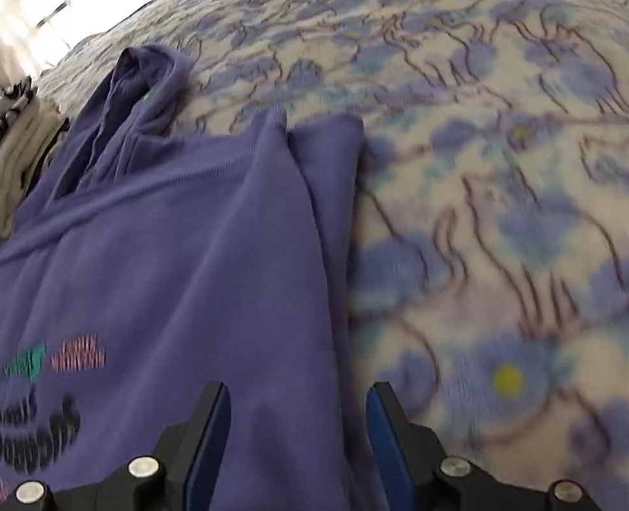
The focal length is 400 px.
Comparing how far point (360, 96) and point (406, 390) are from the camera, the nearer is point (406, 390).
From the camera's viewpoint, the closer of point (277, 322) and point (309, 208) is point (277, 322).
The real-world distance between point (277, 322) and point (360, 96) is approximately 206 millimeters.
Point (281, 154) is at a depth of 233 millimeters.
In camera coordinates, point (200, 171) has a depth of 263 millimeters.
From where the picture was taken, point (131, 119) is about 359 millimeters away.
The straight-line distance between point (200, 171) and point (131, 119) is 167 millimeters.
